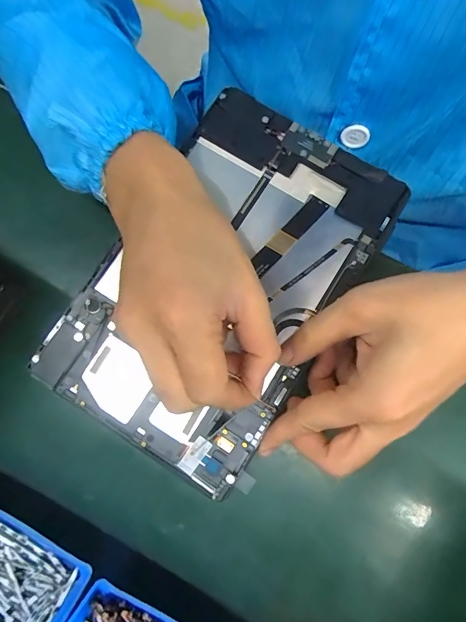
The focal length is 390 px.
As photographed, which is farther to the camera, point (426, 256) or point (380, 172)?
point (426, 256)

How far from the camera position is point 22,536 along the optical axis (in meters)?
0.235

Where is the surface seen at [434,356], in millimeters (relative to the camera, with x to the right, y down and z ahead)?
(96, 22, 184)

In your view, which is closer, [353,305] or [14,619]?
[353,305]

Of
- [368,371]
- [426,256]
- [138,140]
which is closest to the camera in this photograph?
[368,371]

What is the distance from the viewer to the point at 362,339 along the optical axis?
0.211 m

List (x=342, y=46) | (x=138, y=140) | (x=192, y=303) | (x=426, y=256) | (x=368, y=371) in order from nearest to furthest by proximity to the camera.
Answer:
(x=192, y=303) < (x=368, y=371) < (x=138, y=140) < (x=342, y=46) < (x=426, y=256)

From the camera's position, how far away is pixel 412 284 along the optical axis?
0.202 m

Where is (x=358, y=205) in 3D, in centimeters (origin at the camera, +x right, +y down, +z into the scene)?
(8.6, -7.1, 26.5)

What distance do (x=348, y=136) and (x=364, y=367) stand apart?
17.5cm

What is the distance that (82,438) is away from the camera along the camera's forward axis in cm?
27.9

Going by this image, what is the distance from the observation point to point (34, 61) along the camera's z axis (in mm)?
236

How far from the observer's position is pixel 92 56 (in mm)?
226

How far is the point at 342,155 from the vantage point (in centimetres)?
27.1

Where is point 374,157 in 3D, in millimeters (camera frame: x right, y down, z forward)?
(106, -115, 291)

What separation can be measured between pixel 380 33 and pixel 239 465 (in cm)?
26.1

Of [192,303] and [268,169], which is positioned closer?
[192,303]

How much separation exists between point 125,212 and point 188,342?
0.310ft

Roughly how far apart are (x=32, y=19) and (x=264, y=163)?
0.161 meters

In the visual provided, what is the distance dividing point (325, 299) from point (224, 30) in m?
0.217

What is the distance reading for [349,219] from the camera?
26.6 centimetres

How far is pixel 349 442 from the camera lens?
0.217 meters

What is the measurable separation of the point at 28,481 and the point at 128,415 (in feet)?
0.330
